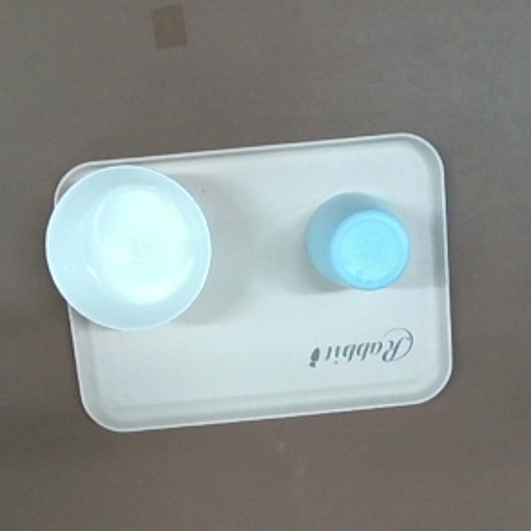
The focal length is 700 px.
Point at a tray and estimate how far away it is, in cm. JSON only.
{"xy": [274, 341], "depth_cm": 58.0}
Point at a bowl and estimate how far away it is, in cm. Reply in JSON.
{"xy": [129, 241], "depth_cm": 54.6}
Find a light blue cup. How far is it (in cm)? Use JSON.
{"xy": [354, 240], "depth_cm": 46.8}
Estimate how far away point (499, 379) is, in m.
0.591
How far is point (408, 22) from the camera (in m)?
0.540
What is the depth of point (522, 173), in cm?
56.2
